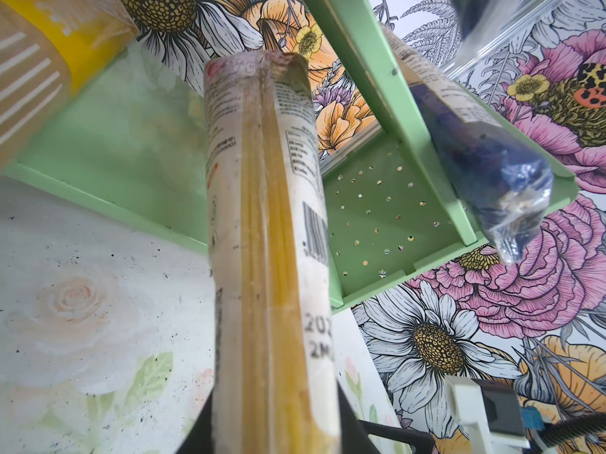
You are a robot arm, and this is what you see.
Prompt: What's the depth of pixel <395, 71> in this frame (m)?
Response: 0.118 m.

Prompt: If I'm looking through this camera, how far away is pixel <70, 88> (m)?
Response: 0.125 m.

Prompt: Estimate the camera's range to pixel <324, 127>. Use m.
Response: 0.679 m.

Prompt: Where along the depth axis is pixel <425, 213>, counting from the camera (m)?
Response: 0.315 m.

